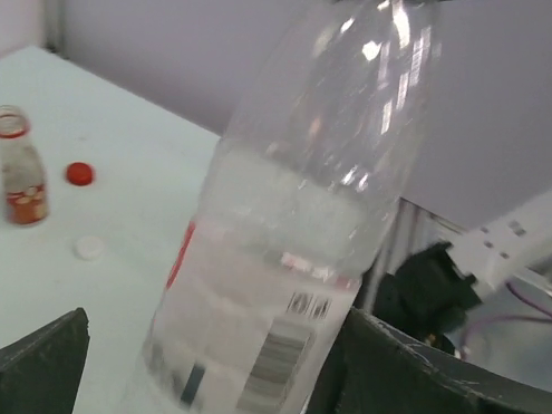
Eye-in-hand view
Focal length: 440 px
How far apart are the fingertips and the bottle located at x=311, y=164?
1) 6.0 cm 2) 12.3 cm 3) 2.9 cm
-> 1
